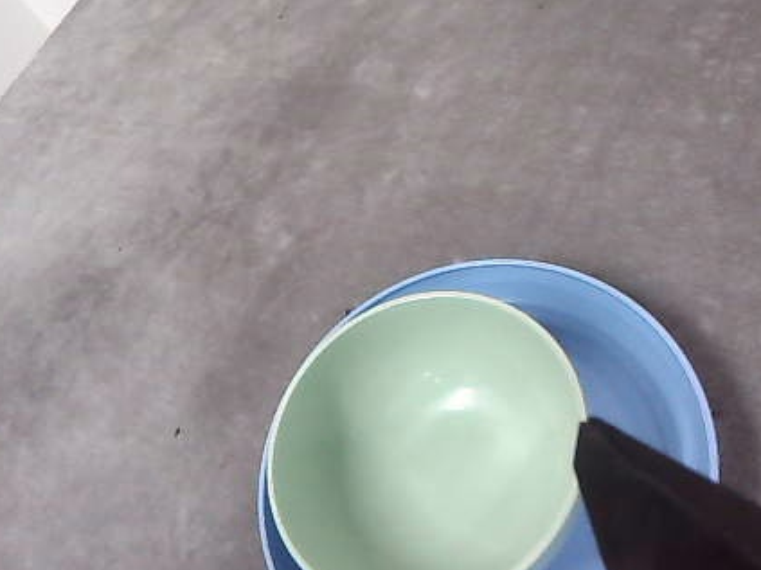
Side offset from my fingertips to the bowl located at (x=425, y=450)?
Answer:
right by 0.068 meters
Up or down, in the image from the gripper's camera, to point the fingers at the bowl located at (x=425, y=450)?
Answer:
down
In which lateral direction, left or right, does the plate located at (x=639, y=360) sit relative to the gripper?
Answer:
right
